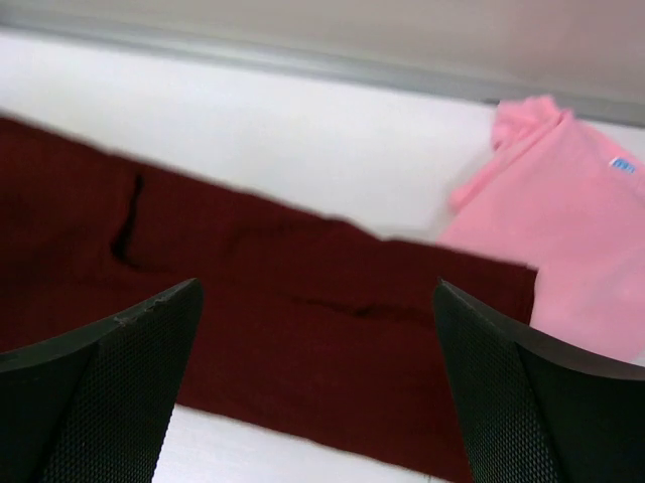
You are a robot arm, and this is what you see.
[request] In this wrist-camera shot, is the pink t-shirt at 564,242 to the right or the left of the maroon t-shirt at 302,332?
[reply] right
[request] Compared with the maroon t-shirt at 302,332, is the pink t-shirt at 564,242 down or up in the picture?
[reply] up
